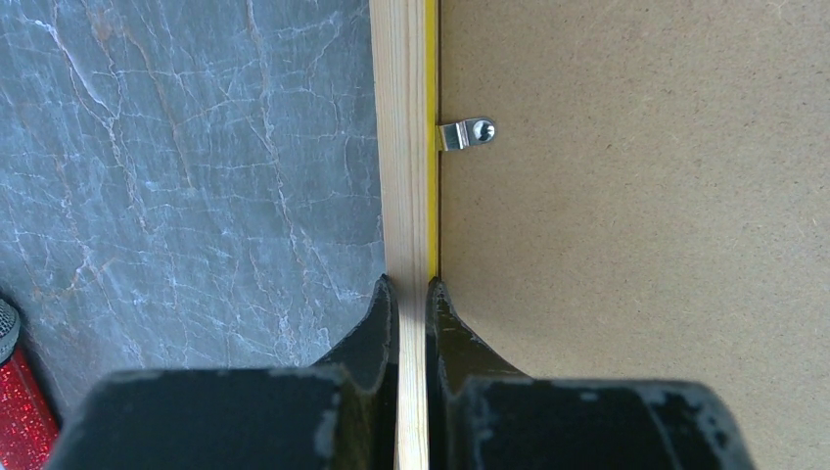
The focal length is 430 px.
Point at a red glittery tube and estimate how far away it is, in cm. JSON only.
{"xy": [26, 423], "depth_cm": 32.9}
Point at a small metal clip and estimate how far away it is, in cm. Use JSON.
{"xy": [468, 132], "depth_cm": 12.3}
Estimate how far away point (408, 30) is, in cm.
11.0
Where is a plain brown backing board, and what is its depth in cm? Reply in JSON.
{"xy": [635, 211], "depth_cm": 11.8}
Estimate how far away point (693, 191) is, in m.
0.111
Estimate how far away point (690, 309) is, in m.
0.126
